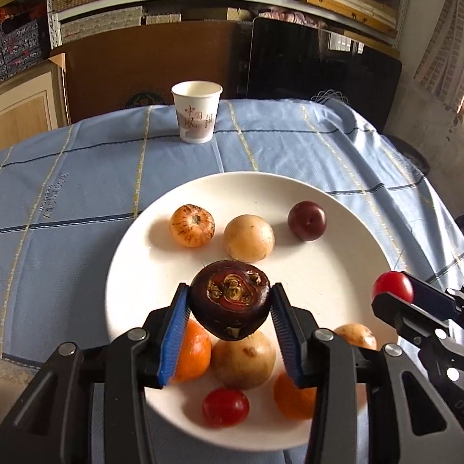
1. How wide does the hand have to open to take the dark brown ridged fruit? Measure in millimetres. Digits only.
39
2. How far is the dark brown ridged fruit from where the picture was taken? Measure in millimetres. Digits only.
111
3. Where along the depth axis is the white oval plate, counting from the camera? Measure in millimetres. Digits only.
220
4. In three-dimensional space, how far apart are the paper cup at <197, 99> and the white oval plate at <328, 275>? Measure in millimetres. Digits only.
269
